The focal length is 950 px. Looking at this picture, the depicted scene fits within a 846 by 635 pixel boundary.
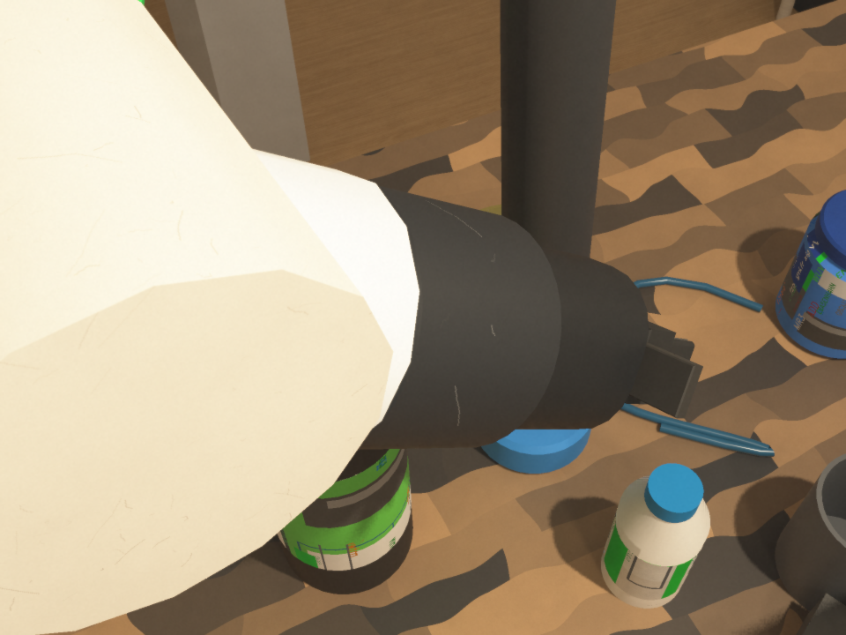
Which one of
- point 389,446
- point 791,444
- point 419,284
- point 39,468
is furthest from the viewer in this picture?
point 791,444

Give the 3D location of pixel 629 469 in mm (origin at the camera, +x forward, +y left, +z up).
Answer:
(657, -143, -105)

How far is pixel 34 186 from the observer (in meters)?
0.16

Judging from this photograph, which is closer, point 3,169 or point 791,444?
point 3,169

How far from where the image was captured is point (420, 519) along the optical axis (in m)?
0.64

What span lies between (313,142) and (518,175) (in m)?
1.58

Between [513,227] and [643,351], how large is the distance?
7.0cm

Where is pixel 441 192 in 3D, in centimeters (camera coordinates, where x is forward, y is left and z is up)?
(81.9, -1.6, 10.7)

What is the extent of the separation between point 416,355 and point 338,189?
0.04 meters

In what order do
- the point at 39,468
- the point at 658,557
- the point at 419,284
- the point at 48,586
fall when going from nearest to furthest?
the point at 39,468
the point at 48,586
the point at 419,284
the point at 658,557

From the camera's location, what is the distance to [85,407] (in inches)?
6.12

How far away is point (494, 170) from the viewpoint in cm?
83.3

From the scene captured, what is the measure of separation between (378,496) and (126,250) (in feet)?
1.27

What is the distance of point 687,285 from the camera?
746mm

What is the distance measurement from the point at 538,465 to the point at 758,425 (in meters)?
0.17

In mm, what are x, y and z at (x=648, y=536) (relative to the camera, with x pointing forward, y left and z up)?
(534, -126, -123)

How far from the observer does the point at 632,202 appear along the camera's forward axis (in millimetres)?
807

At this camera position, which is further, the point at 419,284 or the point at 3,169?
the point at 419,284

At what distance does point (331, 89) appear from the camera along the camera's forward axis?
6.867 feet

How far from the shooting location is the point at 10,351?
13.8 centimetres

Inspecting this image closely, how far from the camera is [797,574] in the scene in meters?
0.58

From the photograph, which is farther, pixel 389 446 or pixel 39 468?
pixel 389 446

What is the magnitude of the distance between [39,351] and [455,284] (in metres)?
0.12
